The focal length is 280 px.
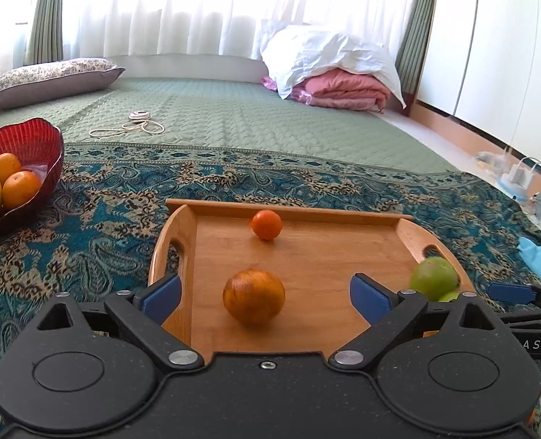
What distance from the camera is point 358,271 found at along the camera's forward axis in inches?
12.75

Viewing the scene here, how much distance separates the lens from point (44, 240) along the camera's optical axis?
0.263 m

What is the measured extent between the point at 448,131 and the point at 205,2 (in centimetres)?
148.4

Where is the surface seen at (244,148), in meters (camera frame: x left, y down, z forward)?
(0.057, -0.157, 0.613)

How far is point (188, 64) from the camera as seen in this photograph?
4.418ft

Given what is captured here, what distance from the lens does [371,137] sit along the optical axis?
926 mm

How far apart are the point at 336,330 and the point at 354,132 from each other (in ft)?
2.726

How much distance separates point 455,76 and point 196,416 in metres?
1.669

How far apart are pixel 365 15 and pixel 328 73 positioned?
0.644 metres

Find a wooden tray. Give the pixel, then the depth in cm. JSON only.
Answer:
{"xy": [307, 268], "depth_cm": 31.6}

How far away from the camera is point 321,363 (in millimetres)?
61

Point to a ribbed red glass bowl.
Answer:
[39,147]

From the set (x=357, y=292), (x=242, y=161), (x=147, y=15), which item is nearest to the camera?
(x=357, y=292)

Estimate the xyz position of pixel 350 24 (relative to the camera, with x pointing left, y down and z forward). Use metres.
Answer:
(-0.491, -1.172, 1.357)

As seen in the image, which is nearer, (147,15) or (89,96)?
(89,96)

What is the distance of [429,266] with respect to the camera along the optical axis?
278 mm

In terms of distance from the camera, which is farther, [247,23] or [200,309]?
[247,23]

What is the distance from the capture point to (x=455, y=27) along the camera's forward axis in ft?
3.333

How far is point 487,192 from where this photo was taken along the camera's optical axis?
65.4 centimetres
